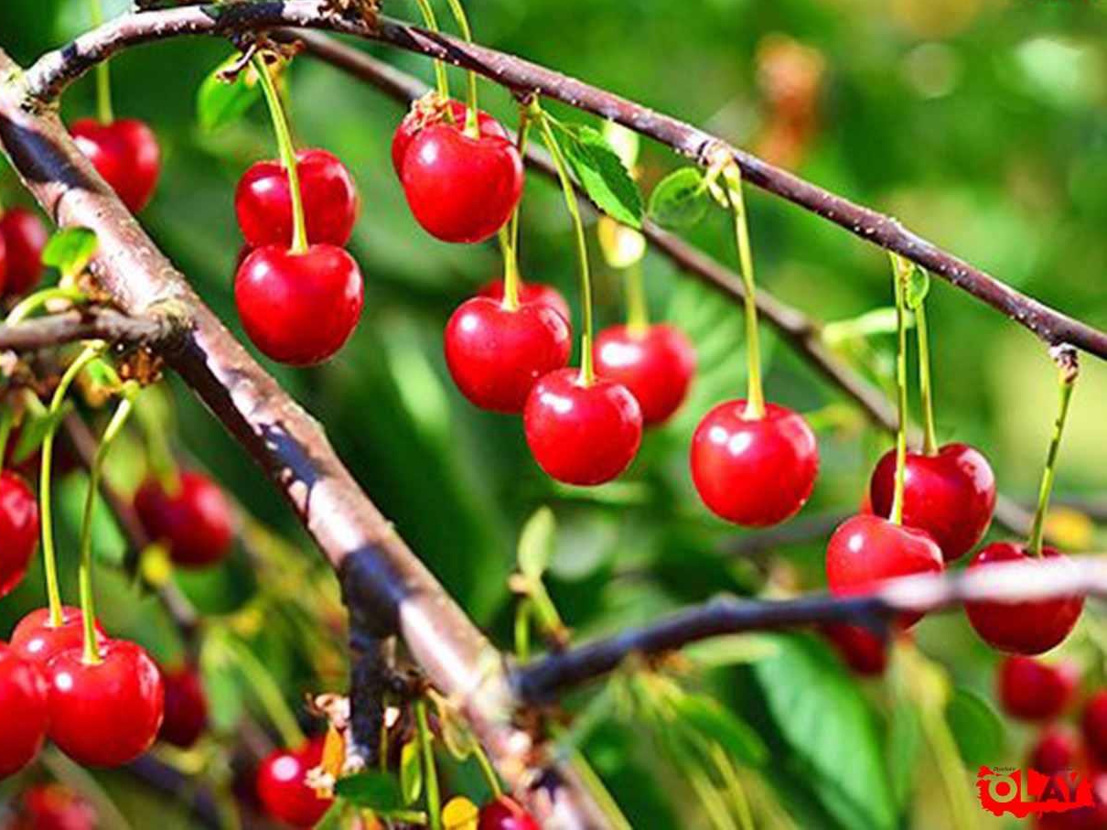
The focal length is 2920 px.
Compute the depth of the cherry stem near [580, 243] in camera coordinates. [millimeters] Digits only.
433
Please tell me how long the cherry stem near [580, 243] is. [millimeters] Digits only.
42
Tell me the distance from the viewpoint to the green leaf near [602, 174]. [millimeters] Digits only.
417
